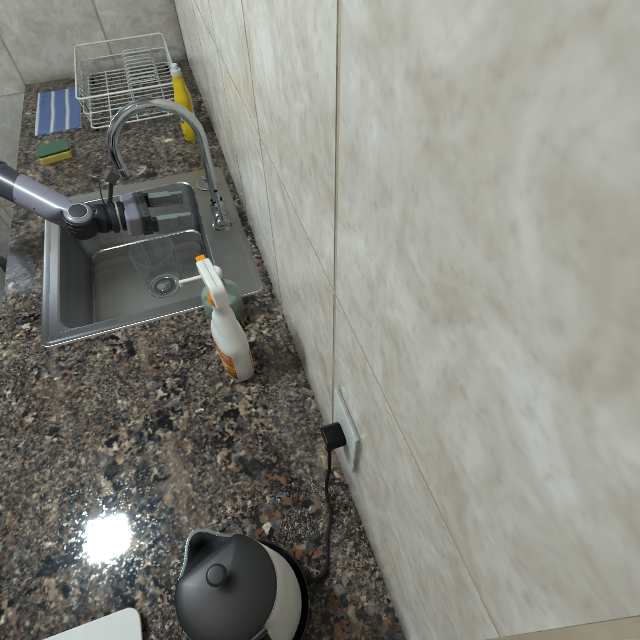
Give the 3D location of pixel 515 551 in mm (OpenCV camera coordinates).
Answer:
(113, 133, 262)

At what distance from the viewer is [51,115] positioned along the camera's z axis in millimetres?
1590

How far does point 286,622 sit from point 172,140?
1.40 meters

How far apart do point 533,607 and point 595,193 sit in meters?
0.24

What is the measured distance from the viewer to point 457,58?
0.625 feet

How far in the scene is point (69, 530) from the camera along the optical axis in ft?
2.52

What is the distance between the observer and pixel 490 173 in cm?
19.0

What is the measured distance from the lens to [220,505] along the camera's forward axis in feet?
2.59

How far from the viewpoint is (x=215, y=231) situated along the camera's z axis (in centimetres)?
121.3

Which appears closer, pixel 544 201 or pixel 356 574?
pixel 544 201

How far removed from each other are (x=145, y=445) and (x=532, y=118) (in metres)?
0.86

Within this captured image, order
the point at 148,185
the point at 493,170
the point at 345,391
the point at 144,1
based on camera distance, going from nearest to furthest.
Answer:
the point at 493,170 < the point at 345,391 < the point at 148,185 < the point at 144,1

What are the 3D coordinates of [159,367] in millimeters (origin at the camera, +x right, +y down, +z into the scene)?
(-340, 101, 962)

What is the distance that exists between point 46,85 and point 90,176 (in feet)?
2.21

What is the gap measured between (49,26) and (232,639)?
2.01m

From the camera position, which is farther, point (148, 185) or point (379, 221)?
point (148, 185)

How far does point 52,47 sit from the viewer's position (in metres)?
1.68

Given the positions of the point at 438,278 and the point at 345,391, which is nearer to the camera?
the point at 438,278

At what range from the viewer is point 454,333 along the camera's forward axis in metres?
0.26

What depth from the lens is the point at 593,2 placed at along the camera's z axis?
12.6 centimetres

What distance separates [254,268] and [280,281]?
19.8 cm

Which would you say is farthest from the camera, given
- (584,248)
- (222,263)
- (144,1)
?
(144,1)

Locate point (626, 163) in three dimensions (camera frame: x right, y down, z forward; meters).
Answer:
(0.088, -0.045, 0.130)
